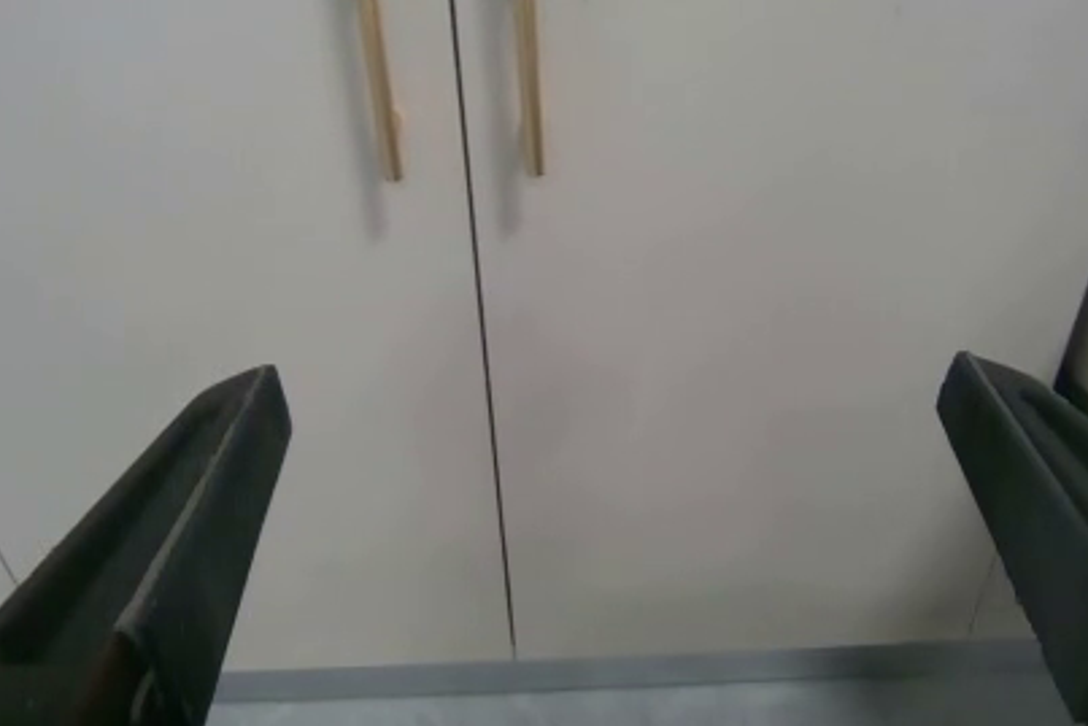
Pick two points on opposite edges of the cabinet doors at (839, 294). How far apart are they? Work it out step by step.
Real size ≈ 35.3 cm
Endpoints: (484, 294), (1081, 294)
Size in the image = 1081 − 484 = 597 px
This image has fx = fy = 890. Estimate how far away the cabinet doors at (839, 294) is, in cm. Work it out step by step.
Distance = focal length × real size / size in the image = 890 × 35.3 / 597 = 52.6 cm
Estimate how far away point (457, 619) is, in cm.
66.5
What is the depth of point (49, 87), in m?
0.433
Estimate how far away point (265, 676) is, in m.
0.739
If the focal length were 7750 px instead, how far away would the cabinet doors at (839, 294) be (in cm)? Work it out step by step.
Distance = focal length × real size / size in the image = 7750 × 35.3 / 597 = 458.2 cm
